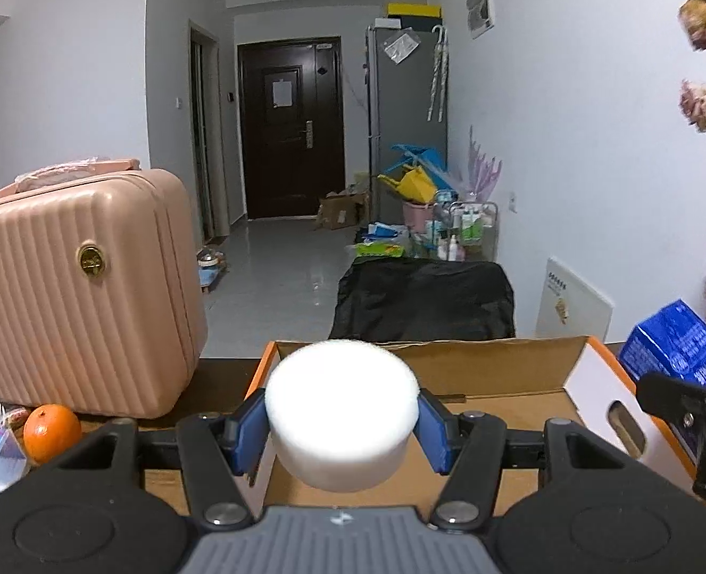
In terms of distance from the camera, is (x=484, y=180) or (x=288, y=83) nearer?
(x=484, y=180)

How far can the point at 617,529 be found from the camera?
45 millimetres

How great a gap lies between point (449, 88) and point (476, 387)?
2.65 m

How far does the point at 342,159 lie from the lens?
14.492ft

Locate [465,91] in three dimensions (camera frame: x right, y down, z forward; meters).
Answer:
(0.693, -1.201, 2.174)

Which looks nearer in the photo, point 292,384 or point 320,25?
point 292,384

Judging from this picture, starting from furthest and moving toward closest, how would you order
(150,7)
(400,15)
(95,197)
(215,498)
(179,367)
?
1. (400,15)
2. (150,7)
3. (179,367)
4. (95,197)
5. (215,498)

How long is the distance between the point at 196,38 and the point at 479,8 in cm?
254.1

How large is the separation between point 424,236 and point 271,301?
103.6 cm

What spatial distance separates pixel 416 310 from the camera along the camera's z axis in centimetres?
110.6

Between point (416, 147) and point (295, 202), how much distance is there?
2.42 metres

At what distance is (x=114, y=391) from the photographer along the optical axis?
0.32 m

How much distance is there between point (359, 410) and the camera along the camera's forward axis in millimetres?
124

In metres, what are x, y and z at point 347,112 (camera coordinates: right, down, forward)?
(-0.052, -1.972, 4.206)

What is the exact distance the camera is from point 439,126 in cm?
265.5

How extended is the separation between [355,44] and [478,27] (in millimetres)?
2596

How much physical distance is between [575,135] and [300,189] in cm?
375.6

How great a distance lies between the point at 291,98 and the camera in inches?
161.97

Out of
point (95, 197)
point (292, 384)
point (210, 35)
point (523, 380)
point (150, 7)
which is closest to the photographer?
point (292, 384)

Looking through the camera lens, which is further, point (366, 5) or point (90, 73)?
point (366, 5)

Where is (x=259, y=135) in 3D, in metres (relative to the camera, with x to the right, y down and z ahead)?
(-1.064, -1.744, 4.255)

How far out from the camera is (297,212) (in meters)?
4.64

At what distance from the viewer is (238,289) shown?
8.707 ft
